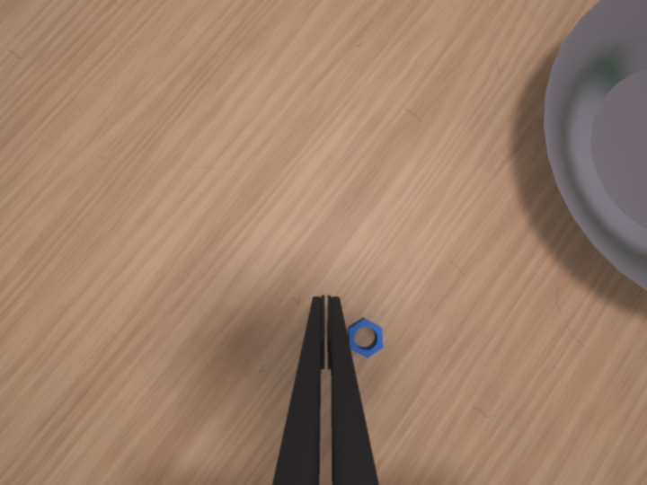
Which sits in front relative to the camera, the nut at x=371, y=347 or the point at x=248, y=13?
The nut at x=371, y=347.
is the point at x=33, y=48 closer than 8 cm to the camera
No.
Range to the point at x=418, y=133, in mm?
Its depth is about 142 mm.
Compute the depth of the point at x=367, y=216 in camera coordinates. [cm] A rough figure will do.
The depth is 14 cm.
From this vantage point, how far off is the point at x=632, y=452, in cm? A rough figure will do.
That's 13 cm.
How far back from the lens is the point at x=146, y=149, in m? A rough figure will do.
Approximately 0.14 m.
